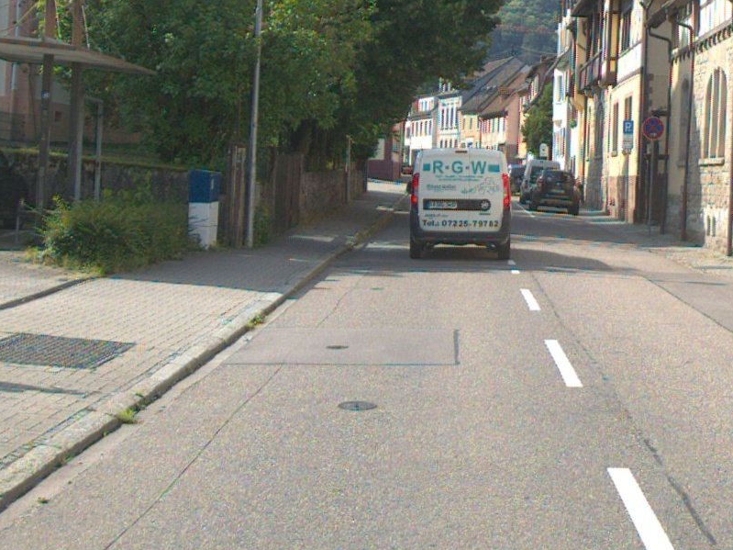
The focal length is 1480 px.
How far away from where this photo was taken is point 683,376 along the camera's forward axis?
37.2ft

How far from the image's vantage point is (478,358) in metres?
12.4

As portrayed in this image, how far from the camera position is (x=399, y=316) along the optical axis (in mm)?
15796

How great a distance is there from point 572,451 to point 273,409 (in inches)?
90.0

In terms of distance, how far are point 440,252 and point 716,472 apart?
19649 millimetres

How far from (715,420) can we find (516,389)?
161 centimetres

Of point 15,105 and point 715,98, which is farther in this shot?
point 15,105

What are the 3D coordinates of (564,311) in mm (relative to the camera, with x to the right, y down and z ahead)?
(2208, 388, 16468)

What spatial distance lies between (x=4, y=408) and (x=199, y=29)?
1612cm

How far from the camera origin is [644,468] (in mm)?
7677

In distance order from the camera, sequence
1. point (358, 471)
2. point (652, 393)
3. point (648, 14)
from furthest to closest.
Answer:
1. point (648, 14)
2. point (652, 393)
3. point (358, 471)

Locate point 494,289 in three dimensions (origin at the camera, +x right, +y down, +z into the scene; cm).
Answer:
(167, 19, 1922)

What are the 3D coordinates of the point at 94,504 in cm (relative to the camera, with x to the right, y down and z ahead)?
(-123, 99, 695)

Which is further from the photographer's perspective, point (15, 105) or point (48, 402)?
point (15, 105)

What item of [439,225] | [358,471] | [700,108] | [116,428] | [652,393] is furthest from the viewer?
[700,108]

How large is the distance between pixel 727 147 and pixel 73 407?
2468 centimetres

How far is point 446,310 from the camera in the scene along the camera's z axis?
53.7 ft

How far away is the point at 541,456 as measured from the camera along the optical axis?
8055 millimetres

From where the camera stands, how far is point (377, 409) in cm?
967

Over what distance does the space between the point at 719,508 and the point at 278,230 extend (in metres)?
22.7

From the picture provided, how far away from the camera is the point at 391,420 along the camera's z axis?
9215 millimetres

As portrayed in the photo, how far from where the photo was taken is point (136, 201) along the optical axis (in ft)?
69.5

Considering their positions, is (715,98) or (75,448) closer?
(75,448)
